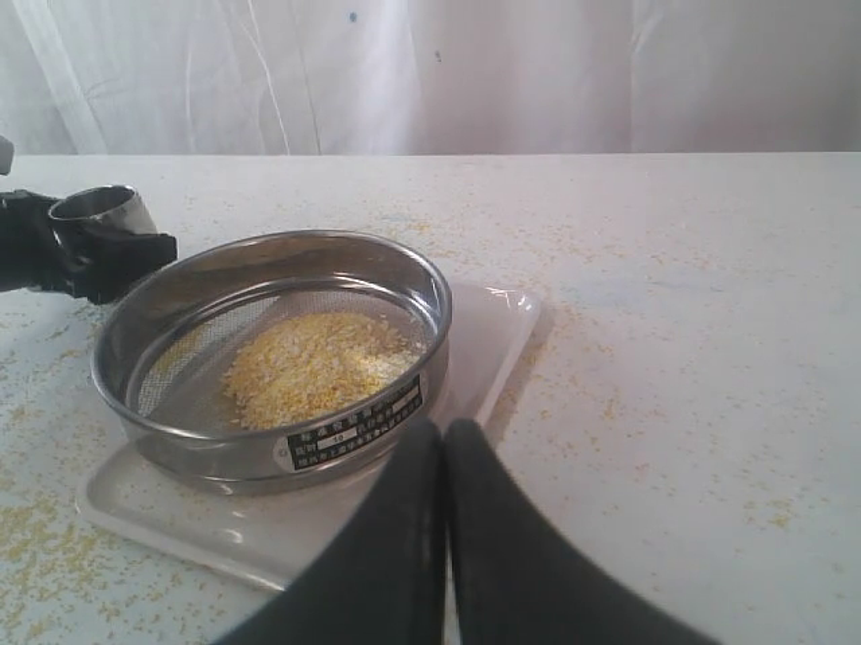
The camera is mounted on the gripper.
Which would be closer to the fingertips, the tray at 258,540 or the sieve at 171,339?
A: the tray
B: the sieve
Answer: A
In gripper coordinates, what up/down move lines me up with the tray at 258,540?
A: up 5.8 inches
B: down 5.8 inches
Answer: B
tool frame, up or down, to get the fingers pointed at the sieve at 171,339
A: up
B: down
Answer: B
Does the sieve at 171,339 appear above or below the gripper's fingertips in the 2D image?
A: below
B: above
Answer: B
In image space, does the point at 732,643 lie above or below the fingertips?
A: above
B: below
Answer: B
